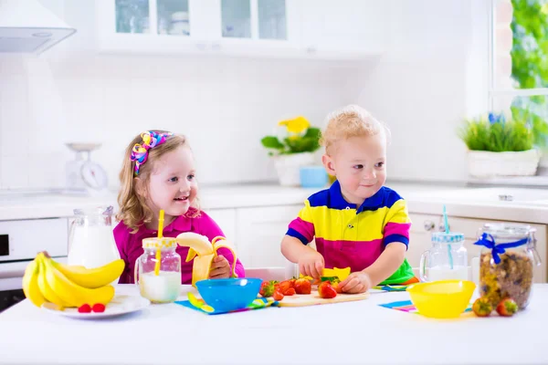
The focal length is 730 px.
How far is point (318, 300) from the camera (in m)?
1.576
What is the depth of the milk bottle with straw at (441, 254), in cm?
169.4
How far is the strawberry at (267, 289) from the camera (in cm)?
160.4
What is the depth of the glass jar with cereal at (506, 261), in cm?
141.3
